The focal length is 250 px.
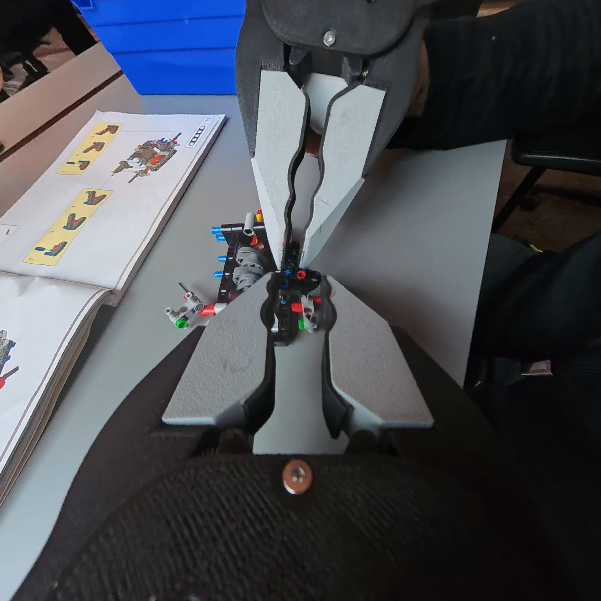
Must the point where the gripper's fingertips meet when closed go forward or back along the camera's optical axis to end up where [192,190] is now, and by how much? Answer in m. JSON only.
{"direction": "forward", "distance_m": 0.113}

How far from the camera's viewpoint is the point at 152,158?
293mm

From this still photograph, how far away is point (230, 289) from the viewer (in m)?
0.18

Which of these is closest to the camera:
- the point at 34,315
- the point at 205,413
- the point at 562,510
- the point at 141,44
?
the point at 205,413

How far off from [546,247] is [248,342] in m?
1.26

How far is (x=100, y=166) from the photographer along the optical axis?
297 mm

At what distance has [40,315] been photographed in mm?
194

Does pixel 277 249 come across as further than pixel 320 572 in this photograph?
Yes

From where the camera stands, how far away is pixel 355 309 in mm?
103

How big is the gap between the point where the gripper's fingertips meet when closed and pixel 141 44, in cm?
40.2

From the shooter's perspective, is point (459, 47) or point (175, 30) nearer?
point (459, 47)

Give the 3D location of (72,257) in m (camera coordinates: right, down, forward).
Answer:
(-0.210, -0.040, 0.232)

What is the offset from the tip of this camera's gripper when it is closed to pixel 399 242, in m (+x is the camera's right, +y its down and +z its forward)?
(0.080, -0.032, 0.052)

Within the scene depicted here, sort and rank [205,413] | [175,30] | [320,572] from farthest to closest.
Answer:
[175,30], [205,413], [320,572]

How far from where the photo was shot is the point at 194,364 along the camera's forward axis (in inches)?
3.09

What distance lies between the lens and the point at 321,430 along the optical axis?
14.9cm

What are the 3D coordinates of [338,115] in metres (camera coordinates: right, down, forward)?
(0.019, -0.095, 0.129)

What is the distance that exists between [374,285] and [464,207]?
11.0cm

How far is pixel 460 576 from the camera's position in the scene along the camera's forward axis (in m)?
0.04

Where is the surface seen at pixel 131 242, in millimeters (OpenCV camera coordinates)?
(-156, -54, 233)

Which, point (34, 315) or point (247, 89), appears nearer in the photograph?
point (247, 89)

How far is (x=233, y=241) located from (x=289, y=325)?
78mm

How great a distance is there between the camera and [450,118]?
22.4cm

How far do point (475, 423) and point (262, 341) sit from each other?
64mm

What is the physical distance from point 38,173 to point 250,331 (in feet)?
1.36

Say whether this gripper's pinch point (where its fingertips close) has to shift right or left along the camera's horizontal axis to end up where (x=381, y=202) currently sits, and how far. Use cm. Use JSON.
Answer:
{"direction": "right", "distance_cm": 7.3}

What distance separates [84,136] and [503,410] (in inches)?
20.71
